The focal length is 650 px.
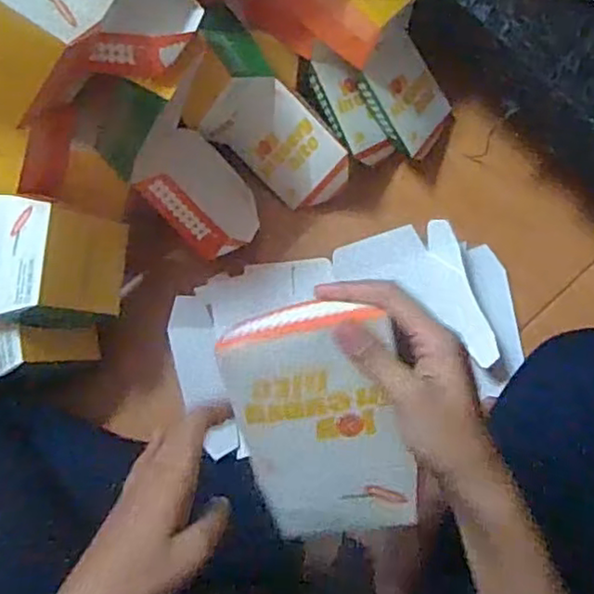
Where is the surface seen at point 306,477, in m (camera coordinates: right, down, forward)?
(0.007, 0.117, 0.433)

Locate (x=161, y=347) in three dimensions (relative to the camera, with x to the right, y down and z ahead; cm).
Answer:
(-13.9, 5.1, 68.3)

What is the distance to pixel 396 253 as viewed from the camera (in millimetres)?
694

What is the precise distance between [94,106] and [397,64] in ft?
1.047

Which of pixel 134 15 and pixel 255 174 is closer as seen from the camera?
pixel 134 15

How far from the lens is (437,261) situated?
67.6 centimetres

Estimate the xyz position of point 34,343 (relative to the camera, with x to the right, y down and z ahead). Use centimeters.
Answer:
(-23.6, 4.1, 60.9)

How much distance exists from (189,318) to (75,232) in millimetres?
155

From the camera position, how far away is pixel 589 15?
59.4 cm

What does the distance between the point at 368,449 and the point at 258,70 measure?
0.398 meters

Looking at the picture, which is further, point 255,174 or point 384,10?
point 255,174

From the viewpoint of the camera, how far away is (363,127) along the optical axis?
0.685 meters

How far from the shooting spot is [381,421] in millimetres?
412

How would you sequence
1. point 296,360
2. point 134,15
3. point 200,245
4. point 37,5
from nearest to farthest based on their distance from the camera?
1. point 296,360
2. point 37,5
3. point 134,15
4. point 200,245

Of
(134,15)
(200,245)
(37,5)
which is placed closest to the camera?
(37,5)

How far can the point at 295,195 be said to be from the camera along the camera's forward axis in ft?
2.362

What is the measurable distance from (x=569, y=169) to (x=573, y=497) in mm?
312

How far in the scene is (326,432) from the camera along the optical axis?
0.415 metres

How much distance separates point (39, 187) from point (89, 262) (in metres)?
0.089

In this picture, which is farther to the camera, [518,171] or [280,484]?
[518,171]

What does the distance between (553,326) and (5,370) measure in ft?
1.770

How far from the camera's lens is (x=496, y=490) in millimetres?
368

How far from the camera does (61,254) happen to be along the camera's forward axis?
575 millimetres
